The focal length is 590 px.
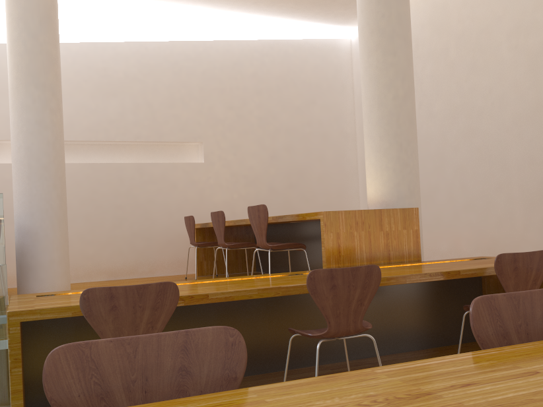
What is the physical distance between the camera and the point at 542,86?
5314 mm

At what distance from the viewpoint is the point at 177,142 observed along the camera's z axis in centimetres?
727

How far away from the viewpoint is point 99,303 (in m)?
2.24

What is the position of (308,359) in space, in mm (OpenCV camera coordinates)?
(232, 986, 3683)

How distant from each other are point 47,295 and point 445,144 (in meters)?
4.82

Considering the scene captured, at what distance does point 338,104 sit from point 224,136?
5.75 ft

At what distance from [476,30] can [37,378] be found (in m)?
5.23

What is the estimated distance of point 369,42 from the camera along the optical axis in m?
4.73

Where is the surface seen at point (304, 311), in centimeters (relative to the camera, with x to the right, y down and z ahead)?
(21, 68, 369)

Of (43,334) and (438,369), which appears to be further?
(43,334)

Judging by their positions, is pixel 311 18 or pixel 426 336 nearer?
pixel 426 336

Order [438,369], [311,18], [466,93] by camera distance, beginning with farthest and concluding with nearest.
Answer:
[311,18] > [466,93] > [438,369]

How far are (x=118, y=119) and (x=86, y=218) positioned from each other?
48.3 inches

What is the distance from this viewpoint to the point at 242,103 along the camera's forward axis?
761cm

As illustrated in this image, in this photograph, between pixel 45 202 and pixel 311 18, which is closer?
pixel 45 202

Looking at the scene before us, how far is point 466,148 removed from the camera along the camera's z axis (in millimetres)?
6224

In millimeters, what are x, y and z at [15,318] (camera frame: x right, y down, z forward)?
(-1051, 472, 2382)

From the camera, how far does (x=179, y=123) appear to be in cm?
726

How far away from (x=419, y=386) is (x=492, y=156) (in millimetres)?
5320

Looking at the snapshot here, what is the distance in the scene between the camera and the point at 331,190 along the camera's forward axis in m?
8.03

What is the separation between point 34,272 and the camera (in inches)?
188

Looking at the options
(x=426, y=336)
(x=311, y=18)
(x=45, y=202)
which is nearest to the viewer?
(x=426, y=336)

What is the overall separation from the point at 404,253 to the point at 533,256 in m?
1.04
